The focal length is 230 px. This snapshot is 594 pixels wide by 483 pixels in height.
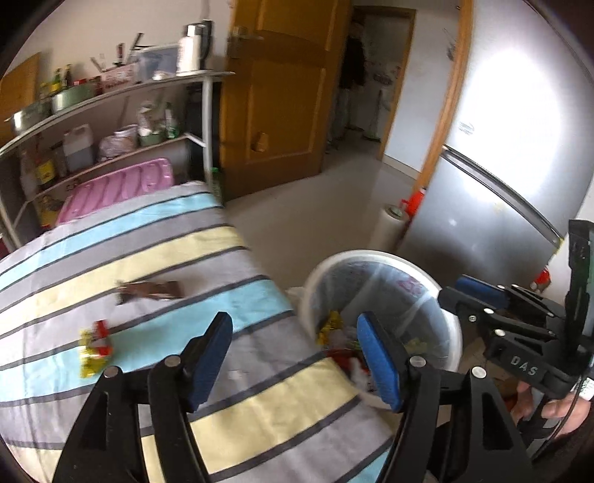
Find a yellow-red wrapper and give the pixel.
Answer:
[95, 347]

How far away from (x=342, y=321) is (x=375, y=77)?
363.5 cm

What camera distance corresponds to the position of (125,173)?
0.79 meters

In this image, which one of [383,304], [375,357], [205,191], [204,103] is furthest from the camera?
[204,103]

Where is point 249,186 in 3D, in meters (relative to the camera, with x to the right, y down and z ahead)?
(-0.262, -0.410, 1.304)

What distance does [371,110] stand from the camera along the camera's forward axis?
287.6cm

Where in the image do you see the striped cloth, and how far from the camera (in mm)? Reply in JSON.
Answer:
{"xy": [111, 242], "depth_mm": 245}

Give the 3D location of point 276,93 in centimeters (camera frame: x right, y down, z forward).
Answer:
(-9.5, -87.1, 100.5)

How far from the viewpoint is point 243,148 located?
1.12 meters

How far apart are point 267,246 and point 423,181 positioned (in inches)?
35.93

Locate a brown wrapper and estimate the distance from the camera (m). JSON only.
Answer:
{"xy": [150, 290], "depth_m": 0.192}

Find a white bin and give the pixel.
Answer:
(451, 320)

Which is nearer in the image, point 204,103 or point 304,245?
point 204,103

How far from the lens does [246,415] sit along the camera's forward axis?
0.14 metres

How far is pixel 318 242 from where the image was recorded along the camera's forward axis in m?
1.11

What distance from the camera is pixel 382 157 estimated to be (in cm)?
231.3

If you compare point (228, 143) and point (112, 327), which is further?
point (228, 143)

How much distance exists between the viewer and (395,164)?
221.7 cm

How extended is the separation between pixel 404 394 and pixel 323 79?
1.56m

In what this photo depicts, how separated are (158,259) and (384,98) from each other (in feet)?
12.71

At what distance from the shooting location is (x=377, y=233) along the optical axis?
3.238ft
